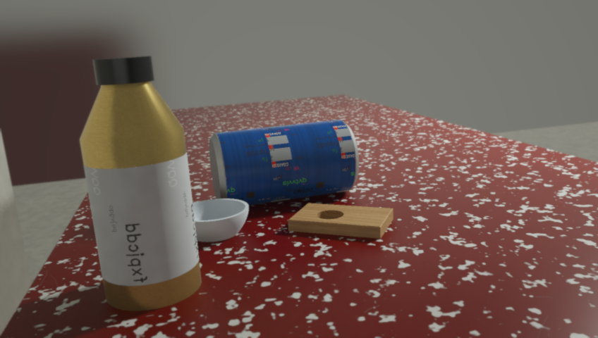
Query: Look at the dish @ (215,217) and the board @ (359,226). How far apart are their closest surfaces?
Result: About 1.2 inches
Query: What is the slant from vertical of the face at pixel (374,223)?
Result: About 88°
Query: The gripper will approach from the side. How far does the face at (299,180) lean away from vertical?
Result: About 17°
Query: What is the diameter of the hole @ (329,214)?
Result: About 0.8 inches
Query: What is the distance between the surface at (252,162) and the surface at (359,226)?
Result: About 4.3 inches
